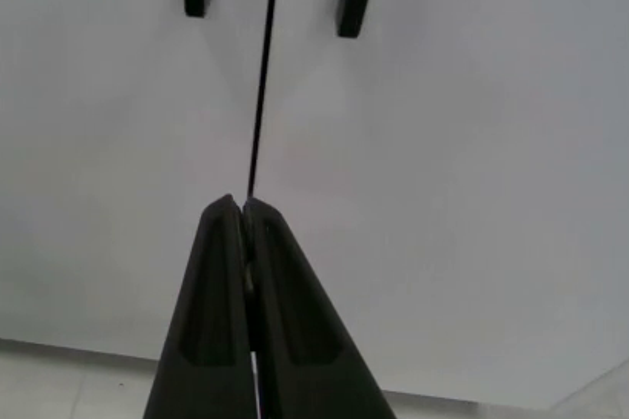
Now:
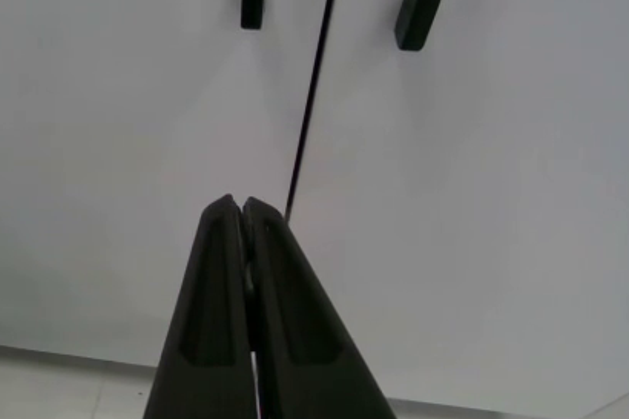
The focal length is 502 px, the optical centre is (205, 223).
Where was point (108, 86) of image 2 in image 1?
[66, 74]
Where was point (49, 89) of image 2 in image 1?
[11, 77]
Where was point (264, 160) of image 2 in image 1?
[221, 147]
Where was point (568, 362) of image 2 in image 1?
[533, 351]
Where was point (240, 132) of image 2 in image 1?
[196, 120]
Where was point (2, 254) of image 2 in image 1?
out of view
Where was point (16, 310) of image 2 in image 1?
out of view
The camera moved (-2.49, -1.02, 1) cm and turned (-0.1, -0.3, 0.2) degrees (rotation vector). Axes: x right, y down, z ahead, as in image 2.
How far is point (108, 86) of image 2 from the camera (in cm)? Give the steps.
In image 1: (66, 74)
Lens distortion: small
With the camera's turn undone = (66, 74) rotated by (0.1, 0.3, -0.2) degrees = (68, 74)
Shift in x = 68 − 108 = -40 px
Pixels from centre = 68 − 205 = -137 px
Depth = (focal length × move right − pixels from centre × move ahead) ÷ shift = (502 × (-2.49) − (-137) × 1) ÷ (-40) = (-1249.98 − (-137)) ÷ (-40) = -1112.98 ÷ (-40) = 27.8 cm
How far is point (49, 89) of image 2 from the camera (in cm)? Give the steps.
In image 1: (11, 77)
Lens distortion: small
With the camera's turn undone = (11, 77) rotated by (0.1, 0.3, -0.2) degrees = (13, 77)
Shift in x = 13 − 49 = -36 px
Pixels from centre = 13 − 205 = -192 px
Depth = (focal length × move right − pixels from centre × move ahead) ÷ shift = (502 × (-2.49) − (-192) × 1) ÷ (-36) = (-1249.98 − (-192)) ÷ (-36) = -1057.98 ÷ (-36) = 29.4 cm
